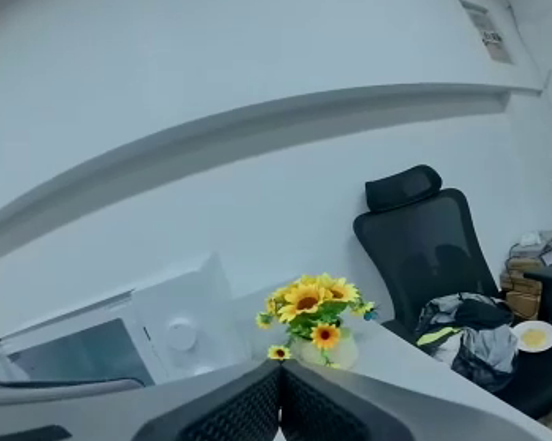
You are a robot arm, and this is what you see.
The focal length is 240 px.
Input: Can you tell how far point (309, 264) is from the camera in millimeters? Reply in plain English.
Output: Along the camera's viewing axis, point (309, 264) is 1024 mm out.
Input: Can you tell how far point (492, 124) is from the camera in millimeters? Reply in plain English.
Output: The camera is separated from point (492, 124) by 1284 mm.
Input: Find the distance between point (200, 220) and the camera. Give it in millimeters. Reply in plain English.
Output: The estimated depth of point (200, 220) from the camera is 961 mm.
Input: How much farther from the viewer is point (105, 125) than point (185, 343) in millimeters? Reply in plain English.
Output: The depth gap between point (185, 343) and the farther point (105, 125) is 521 mm.
Input: Please determine whether point (127, 206) is closer to the camera than point (245, 411). True or false?
Output: false
Input: Find the distance between point (492, 124) and point (245, 411). Give it in millimeters. Reply in plain English.
Output: Point (492, 124) and point (245, 411) are 2102 mm apart.
